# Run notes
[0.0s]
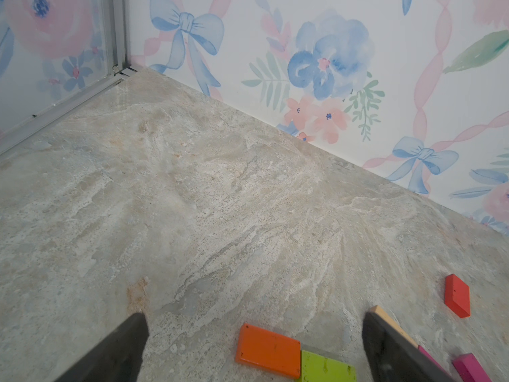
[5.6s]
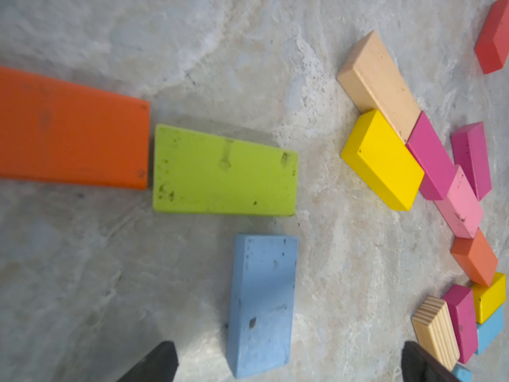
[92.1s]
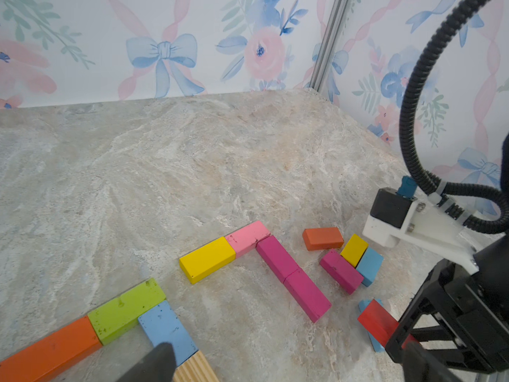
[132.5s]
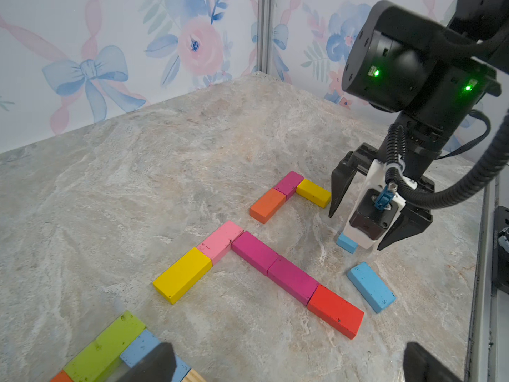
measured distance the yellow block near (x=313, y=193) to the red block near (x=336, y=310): 191 millimetres.
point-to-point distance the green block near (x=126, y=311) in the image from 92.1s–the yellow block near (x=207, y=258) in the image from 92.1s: 88 millimetres.
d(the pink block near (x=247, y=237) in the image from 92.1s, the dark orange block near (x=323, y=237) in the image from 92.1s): 113 millimetres.
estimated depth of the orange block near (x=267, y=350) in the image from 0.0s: 211 millimetres.
